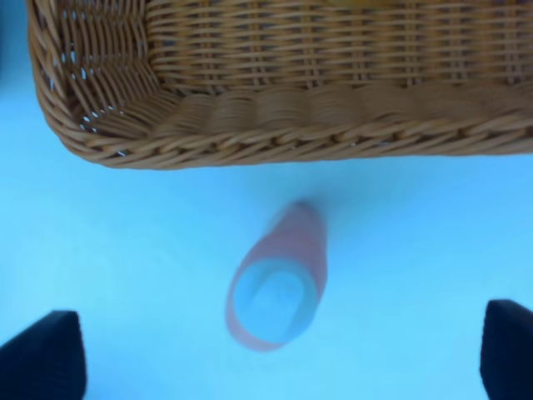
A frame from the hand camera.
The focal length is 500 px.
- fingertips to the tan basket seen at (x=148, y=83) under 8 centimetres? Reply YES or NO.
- NO.
